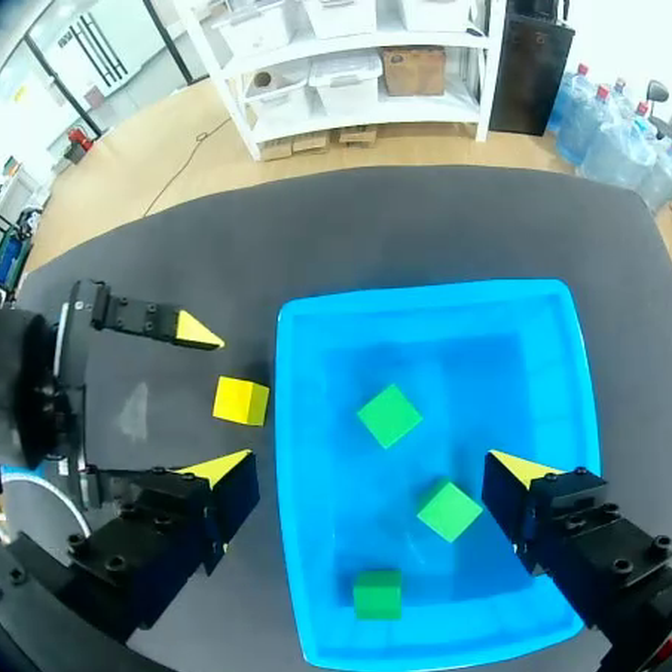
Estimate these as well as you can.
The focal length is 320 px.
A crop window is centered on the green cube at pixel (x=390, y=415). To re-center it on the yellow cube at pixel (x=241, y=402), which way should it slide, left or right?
left
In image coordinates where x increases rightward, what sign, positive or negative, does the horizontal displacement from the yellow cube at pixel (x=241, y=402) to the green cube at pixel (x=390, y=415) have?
positive
